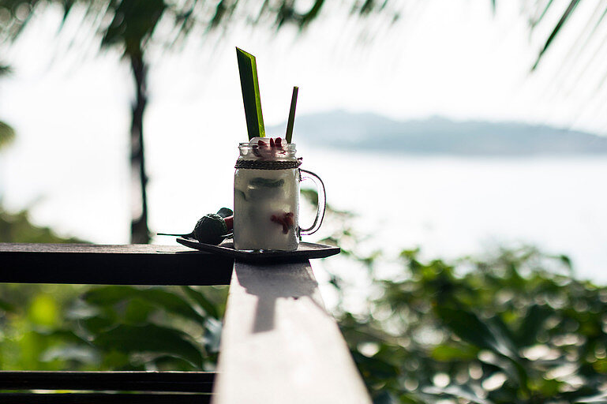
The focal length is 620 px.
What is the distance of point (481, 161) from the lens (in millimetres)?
2497

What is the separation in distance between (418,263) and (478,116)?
53 centimetres

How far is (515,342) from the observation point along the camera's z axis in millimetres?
1318

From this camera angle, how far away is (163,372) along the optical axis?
0.93 m

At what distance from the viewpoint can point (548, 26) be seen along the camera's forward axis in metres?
0.80

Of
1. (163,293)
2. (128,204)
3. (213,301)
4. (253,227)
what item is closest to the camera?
(253,227)

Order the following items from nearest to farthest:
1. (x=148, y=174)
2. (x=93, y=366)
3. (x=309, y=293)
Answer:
(x=309, y=293)
(x=93, y=366)
(x=148, y=174)

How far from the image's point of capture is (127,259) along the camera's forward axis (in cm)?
89

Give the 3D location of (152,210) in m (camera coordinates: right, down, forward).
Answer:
(-0.95, 0.05, 3.84)

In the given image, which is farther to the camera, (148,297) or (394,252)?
(394,252)

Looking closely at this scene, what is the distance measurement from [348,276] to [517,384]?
1.00m

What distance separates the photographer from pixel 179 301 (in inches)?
47.6

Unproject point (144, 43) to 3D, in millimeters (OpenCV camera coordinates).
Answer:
(-342, -341, 1310)

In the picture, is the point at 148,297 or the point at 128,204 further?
the point at 128,204

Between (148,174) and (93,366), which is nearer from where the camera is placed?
(93,366)

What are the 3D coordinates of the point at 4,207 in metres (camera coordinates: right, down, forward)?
(-7.34, 0.15, 14.77)

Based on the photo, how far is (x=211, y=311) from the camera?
129 cm

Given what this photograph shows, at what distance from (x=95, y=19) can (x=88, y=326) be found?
66cm

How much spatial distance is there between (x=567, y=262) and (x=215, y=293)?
124cm

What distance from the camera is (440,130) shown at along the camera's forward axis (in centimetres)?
220

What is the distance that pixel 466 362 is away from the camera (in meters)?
2.14

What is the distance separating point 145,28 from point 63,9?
0.72 ft

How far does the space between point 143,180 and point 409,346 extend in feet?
4.70
